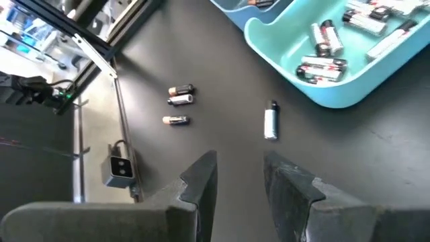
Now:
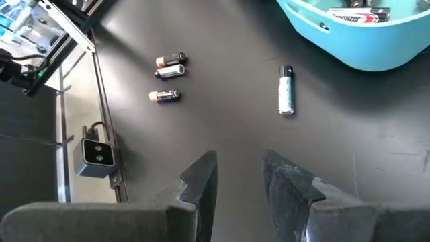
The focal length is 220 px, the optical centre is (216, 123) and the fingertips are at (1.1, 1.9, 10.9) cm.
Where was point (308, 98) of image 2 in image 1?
[287, 125]
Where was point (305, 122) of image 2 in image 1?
[286, 145]
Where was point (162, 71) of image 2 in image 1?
[174, 99]
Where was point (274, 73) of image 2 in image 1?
[262, 105]
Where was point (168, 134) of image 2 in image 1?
[179, 152]
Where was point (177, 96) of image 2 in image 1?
[186, 121]
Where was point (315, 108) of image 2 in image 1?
[293, 134]
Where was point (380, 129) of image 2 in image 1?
[340, 152]
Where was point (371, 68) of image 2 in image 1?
[336, 106]
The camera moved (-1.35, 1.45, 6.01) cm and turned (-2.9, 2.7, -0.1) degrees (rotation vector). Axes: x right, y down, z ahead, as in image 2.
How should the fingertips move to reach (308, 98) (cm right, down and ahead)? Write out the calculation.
In image 1: (287, 125)
Lens distortion: small
With the camera's turn undone = (287, 125) rotated by (2.9, -2.7, 0.1) degrees = (276, 114)
Parallax in x = 276 - 308 = -32 px
Pixels from centre = 276 - 216 = 60 px
Depth = (focal length * move right - pixels from centre * move ahead) / parallax = (220 * (-1.35) - 60 * 6.01) / (-32) = (-297 - 360.6) / (-32) = -657.6 / (-32) = 20.6 cm
Right of the camera = (x - centre x) * depth / focal length = (308 - 216) * 20.6 / 220 = 8.6 cm
Down from the camera = (y - centre y) * depth / focal length = (98 - 123) * 20.6 / 220 = -2.3 cm
Offset = (right, down, depth) - fingertips = (8.6, -2.3, 20.6) - (1.1, 1.9, 10.9) = (7.5, -4.2, 9.7) cm
Between the fingers? no
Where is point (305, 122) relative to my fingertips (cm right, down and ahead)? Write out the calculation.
In image 1: (286, 145)
Lens distortion: small
With the camera's turn undone = (286, 145) rotated by (2.9, -2.7, 0.1) degrees = (274, 134)
Parallax in x = 274 - 305 = -31 px
Pixels from centre = 274 - 216 = 58 px
Depth = (focal length * move right - pixels from centre * move ahead) / parallax = (220 * (-1.35) - 58 * 6.01) / (-31) = (-297 - 348.58) / (-31) = -645.58 / (-31) = 20.8 cm
Right of the camera = (x - centre x) * depth / focal length = (305 - 216) * 20.8 / 220 = 8.4 cm
Down from the camera = (y - centre y) * depth / focal length = (122 - 123) * 20.8 / 220 = -0.1 cm
Offset = (right, down, depth) - fingertips = (8.4, -0.1, 20.8) - (1.1, 1.9, 10.9) = (7.3, -2.0, 9.9) cm
Between the fingers? no
